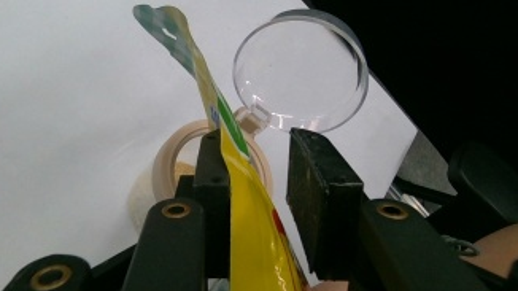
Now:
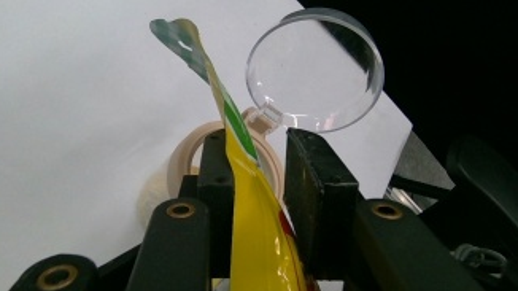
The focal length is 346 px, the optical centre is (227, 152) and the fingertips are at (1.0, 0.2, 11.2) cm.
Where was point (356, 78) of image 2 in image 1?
[345, 80]
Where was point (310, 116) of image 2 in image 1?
[296, 118]
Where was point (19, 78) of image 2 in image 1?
[19, 73]
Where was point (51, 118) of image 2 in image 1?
[48, 112]
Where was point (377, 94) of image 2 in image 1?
[362, 96]
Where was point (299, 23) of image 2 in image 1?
[286, 23]
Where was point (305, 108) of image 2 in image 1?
[292, 109]
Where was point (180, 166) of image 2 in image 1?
[164, 164]
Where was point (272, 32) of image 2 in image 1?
[259, 31]
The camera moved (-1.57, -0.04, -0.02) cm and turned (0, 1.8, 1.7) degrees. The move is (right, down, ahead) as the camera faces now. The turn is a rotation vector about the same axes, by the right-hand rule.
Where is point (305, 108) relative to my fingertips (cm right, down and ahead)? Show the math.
Match in image 1: (292, 109)
Lens distortion: small
With the camera's turn undone = (292, 109) rotated by (0, -1.8, -1.7) degrees = (280, 107)
Shift in x = 280 - 305 = -25 px
Pixels from centre = 280 - 227 = 53 px
Depth = (focal length × move right - pixels from centre × move ahead) / shift = (346 × (-1.57) - 53 × (-0.02)) / (-25) = (-543.22 - (-1.06)) / (-25) = -542.16 / (-25) = 21.7 cm
Right of the camera = (x - centre x) × depth / focal length = (305 - 227) × 21.7 / 346 = 4.9 cm
Down from the camera = (y - centre y) × depth / focal length = (108 - 152) × 21.7 / 346 = -2.8 cm
From the fingertips = (right, down, depth) - fingertips = (4.9, -2.8, 21.7) - (1.0, 0.2, 11.2) = (3.9, -3.0, 10.5) cm
Between the fingers? no
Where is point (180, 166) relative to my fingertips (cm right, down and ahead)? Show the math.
Match in image 1: (164, 164)
Lens distortion: small
With the camera's turn undone = (164, 164) rotated by (0, -1.8, -1.7) degrees = (153, 166)
Shift in x = 153 - 180 = -27 px
Pixels from centre = 153 - 227 = -74 px
Depth = (focal length × move right - pixels from centre × move ahead) / shift = (346 × (-1.57) - (-74) × (-0.02)) / (-27) = (-543.22 - 1.48) / (-27) = -544.7 / (-27) = 20.2 cm
Right of the camera = (x - centre x) × depth / focal length = (180 - 227) × 20.2 / 346 = -2.7 cm
Down from the camera = (y - centre y) × depth / focal length = (166 - 152) × 20.2 / 346 = 0.8 cm
From the fingertips = (right, down, depth) - fingertips = (-2.7, 0.8, 20.2) - (1.0, 0.2, 11.2) = (-3.7, 0.6, 9.0) cm
Between the fingers? no
